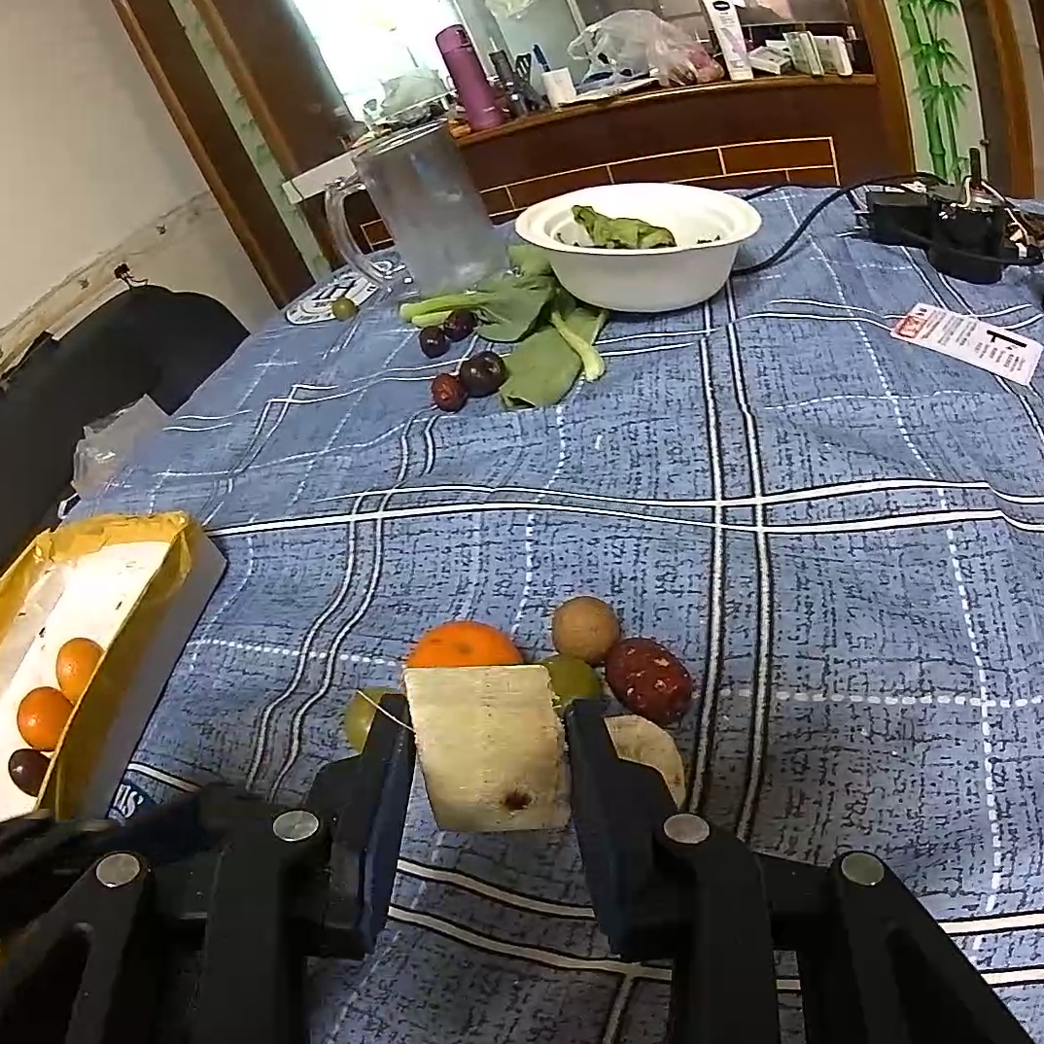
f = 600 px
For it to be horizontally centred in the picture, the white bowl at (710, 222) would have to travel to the left.
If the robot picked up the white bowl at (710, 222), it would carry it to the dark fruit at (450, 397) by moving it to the left in the frame.
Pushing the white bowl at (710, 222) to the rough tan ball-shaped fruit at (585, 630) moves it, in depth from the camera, closer
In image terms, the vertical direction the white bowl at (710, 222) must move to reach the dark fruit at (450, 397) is down.
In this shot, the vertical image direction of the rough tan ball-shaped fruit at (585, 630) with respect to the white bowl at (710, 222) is down.
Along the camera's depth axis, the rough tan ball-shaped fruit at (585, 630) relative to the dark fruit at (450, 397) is closer.
